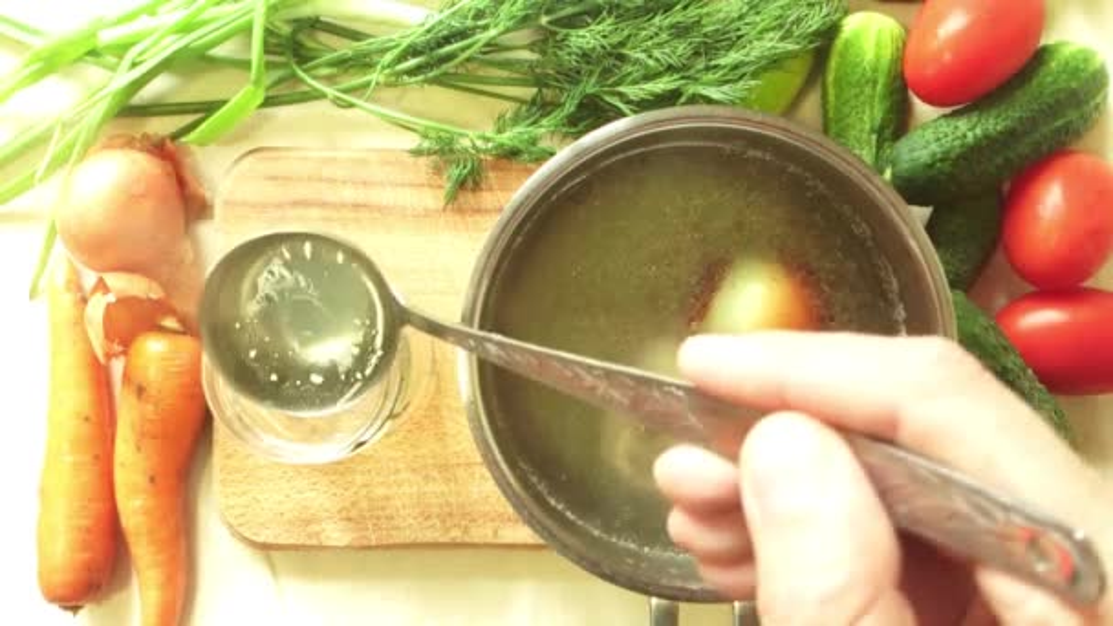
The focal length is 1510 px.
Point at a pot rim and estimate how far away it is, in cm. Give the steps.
Pixel: (561, 176)
Edge pixels: (487, 469), (799, 125)
Apparent span = √((799 - 487)² + (469 - 125)²) = 464 px
Actual span ≈ 18.4 cm
Depth = focal length × actual span / apparent span = 1510 × 18.4 / 464 = 59.9 cm
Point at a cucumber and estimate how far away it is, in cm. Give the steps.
Pixel: (1004, 129)
Edge pixels: (897, 189), (1104, 68)
Apparent span = √((1104 - 897)² + (189 - 68)²) = 240 px
Actual span ≈ 10.1 cm
Depth = focal length × actual span / apparent span = 1510 × 10.1 / 240 = 63.5 cm
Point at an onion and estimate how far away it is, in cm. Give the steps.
Pixel: (121, 211)
Edge pixels: (57, 226), (182, 196)
Apparent span = √((182 - 57)² + (226 - 196)²) = 129 px
Actual span ≈ 5.5 cm
Depth = focal length × actual span / apparent span = 1510 × 5.5 / 129 = 64.4 cm
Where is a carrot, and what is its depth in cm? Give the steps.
Pixel: (74, 456)
Edge pixels: (66, 259), (77, 606)
Apparent span = √((77 - 66)² + (606 - 259)²) = 347 px
Actual span ≈ 15.5 cm
Depth = focal length × actual span / apparent span = 1510 × 15.5 / 347 = 67.4 cm
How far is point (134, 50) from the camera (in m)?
0.67
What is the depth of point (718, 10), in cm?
64.9
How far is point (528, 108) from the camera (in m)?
0.66
